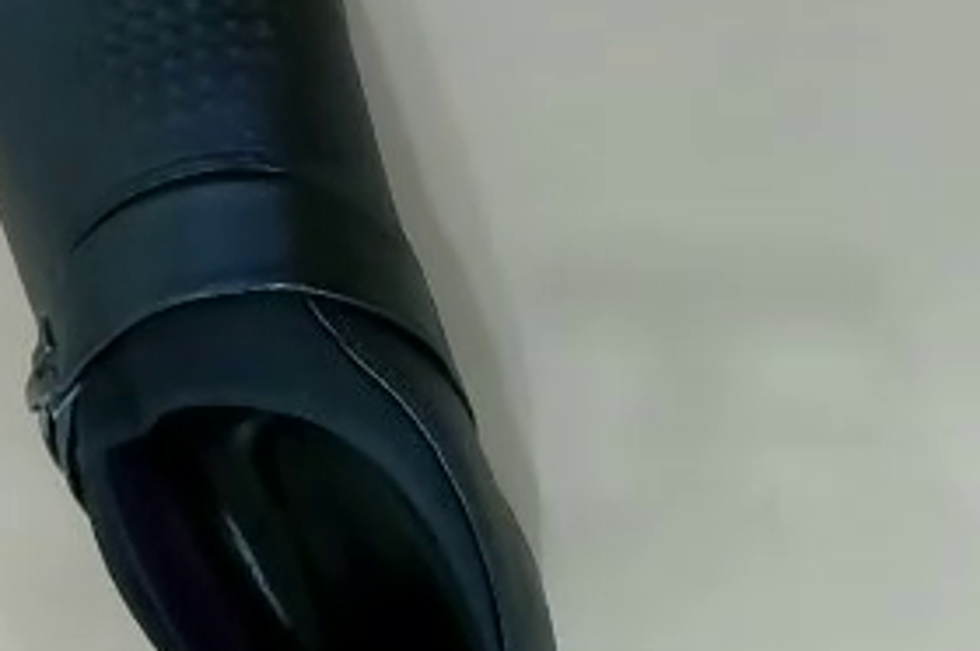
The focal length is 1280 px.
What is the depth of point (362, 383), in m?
0.204
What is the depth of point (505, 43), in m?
0.277
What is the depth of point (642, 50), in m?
0.279
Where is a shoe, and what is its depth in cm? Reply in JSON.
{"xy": [250, 404], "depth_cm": 19.3}
